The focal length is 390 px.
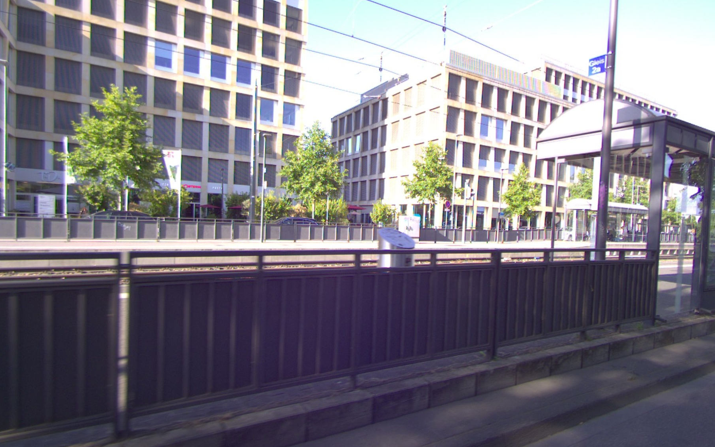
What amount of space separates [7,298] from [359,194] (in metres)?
58.5

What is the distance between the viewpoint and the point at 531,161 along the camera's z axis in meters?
54.1

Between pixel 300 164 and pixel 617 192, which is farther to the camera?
pixel 617 192

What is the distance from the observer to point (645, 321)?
15.9 ft

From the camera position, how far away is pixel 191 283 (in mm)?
5696

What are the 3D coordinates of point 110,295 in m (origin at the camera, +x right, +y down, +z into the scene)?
(-3.02, 0.85, 4.80)

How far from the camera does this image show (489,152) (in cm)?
5004

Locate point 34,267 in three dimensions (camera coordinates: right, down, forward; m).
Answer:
(-7.89, 1.04, 9.63)

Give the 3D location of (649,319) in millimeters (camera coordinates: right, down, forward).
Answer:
(3739, 1188, 4910)

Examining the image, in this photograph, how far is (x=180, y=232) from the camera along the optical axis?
15966 mm

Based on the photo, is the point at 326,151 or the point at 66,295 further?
the point at 326,151

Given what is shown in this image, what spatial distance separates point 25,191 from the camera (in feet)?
118

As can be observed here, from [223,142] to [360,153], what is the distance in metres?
24.0

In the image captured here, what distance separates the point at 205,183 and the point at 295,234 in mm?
29068

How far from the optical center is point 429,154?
1411 inches

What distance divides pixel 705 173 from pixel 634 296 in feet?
8.35

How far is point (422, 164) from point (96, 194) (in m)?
26.9

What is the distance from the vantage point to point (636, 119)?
511 centimetres

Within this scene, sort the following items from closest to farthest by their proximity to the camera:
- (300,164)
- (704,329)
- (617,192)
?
1. (704,329)
2. (300,164)
3. (617,192)

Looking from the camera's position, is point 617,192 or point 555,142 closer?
point 555,142

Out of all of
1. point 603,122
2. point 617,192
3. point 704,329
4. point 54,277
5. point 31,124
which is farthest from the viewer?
point 617,192

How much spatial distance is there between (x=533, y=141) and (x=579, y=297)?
125 inches

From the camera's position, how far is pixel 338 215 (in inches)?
1583
